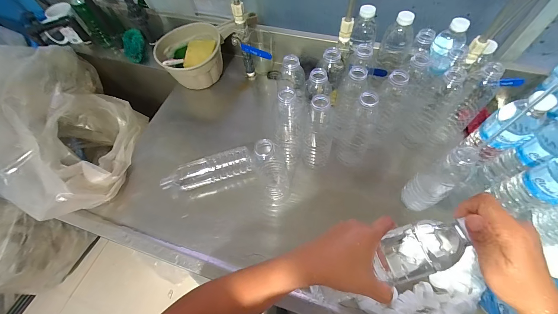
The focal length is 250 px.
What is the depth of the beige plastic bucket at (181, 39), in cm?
69.8
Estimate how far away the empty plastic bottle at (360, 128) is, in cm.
50.2
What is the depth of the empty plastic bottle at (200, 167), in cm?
57.1
